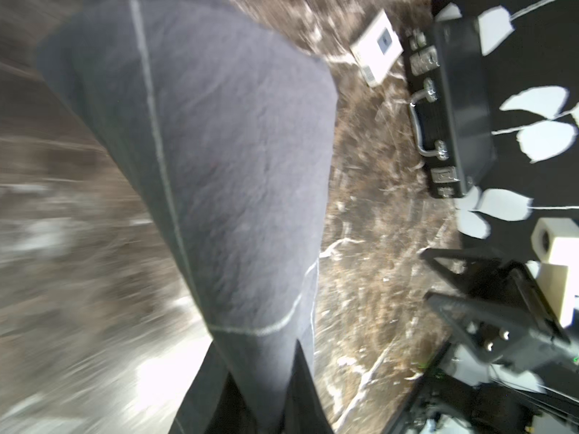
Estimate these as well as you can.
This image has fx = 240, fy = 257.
### What's the distance to the surface at (161, 394) from the camera position in centimetres? Return JSON.
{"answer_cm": 21.9}

### How far back from the lens is the surface at (232, 356) in centimetres? Return JSON.
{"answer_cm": 6.6}

### Let me know the depth of the surface at (199, 84). Give it in centimetres. Return JSON.
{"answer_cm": 5.1}

